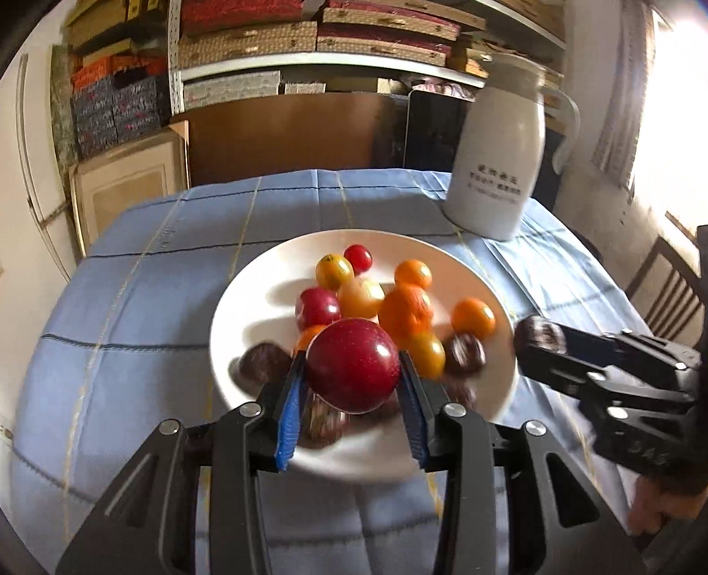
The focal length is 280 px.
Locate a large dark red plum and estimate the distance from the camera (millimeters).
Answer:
(353,368), 98 millimeters

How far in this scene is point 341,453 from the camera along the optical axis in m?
0.151

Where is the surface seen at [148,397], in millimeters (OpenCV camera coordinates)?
(-179, 95, 176)

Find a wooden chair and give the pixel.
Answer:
(669,283)

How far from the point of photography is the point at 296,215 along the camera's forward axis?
409mm

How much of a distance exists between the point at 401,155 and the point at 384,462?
3.844 feet

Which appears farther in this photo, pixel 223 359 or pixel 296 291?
pixel 296 291

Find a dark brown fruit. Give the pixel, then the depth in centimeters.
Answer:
[537, 334], 13.4 centimeters

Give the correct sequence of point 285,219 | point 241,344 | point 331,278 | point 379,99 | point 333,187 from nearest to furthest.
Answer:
point 241,344 → point 331,278 → point 285,219 → point 333,187 → point 379,99

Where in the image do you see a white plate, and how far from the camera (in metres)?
[248,283], 0.245 metres

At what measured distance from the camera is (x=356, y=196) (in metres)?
0.464

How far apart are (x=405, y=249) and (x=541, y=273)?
8.94 inches

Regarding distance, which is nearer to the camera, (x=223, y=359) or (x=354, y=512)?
(x=354, y=512)

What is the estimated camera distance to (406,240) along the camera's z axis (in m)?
0.310

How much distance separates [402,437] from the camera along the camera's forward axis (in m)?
0.171

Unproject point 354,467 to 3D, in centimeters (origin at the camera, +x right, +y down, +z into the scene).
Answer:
(0.0, 10.4, 13.4)

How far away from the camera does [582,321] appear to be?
27.6 centimetres

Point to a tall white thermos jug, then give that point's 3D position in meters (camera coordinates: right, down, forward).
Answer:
(499, 153), at (0.207, -0.191, 0.319)

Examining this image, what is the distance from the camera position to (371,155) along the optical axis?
3.480ft

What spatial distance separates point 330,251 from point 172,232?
26.5 centimetres

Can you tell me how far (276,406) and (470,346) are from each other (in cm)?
17.6

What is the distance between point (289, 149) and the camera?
3.170 ft
